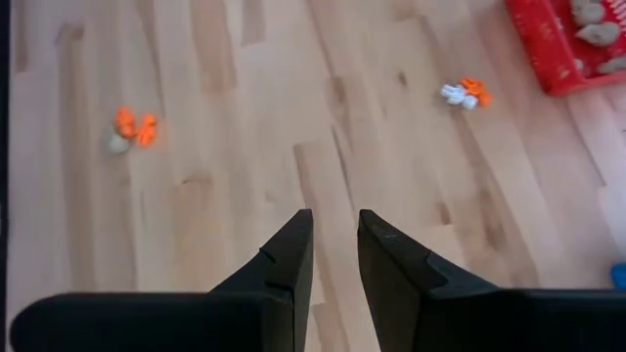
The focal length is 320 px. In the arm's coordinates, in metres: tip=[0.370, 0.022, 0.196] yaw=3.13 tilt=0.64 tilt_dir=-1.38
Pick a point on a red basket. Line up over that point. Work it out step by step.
Red basket: pixel (542, 19)
Where the gripper would land: (355, 250)
Offset right in the picture ≈ 0.177 m
Offset up in the picture ≈ 0.203 m
Picture right, in the arm's axes = (cos(yaw), sin(yaw)) = (cos(3.13), sin(3.13)) = (-1.000, 0.012)
Picture up, in the arm's axes = (-sin(yaw), cos(yaw)) = (-0.012, -1.000)
Move = offset right × picture right + offset up × picture up = 0.177 × (-1.000, 0.012) + 0.203 × (-0.012, -1.000) = (-0.179, -0.201) m
Goal = tip + move = (0.370, 0.022) + (-0.179, -0.201) = (0.191, -0.179) m
Distance to move = √((-0.179)² + (-0.201)²) = 0.269 m
Lined up before moving (within 0.02 m)? 0.269 ≥ 0.02, so no
